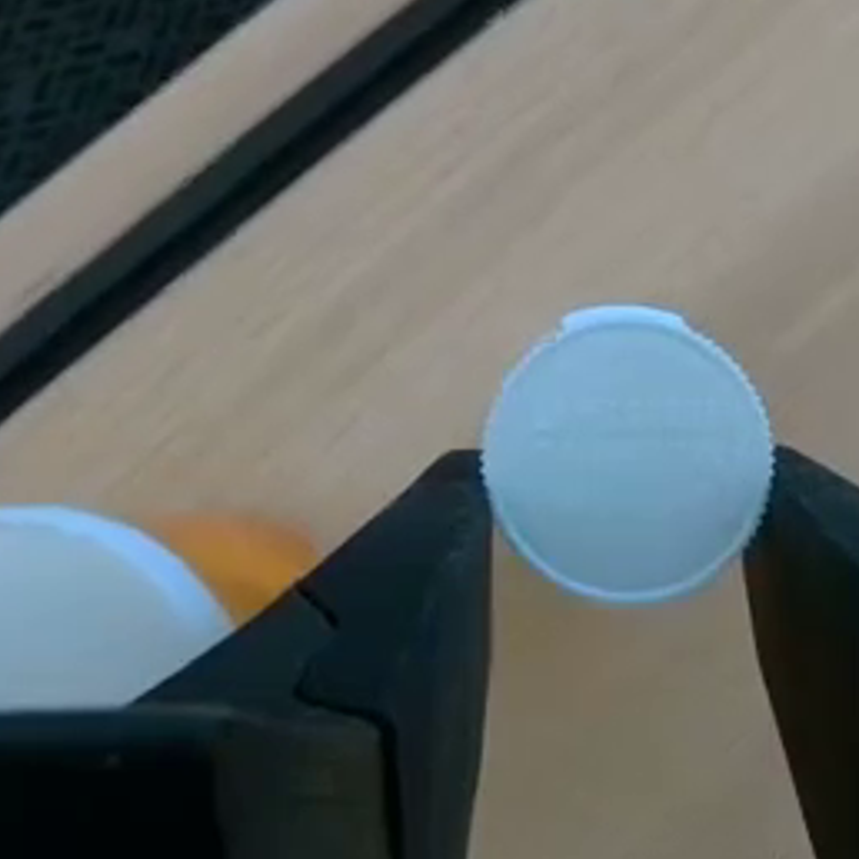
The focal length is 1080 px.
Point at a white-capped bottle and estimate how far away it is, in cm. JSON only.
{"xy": [627, 454], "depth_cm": 9.4}
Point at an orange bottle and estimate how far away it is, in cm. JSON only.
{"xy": [241, 567], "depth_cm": 13.3}
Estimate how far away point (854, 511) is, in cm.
8.9
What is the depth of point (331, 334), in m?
0.162
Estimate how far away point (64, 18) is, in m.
0.506
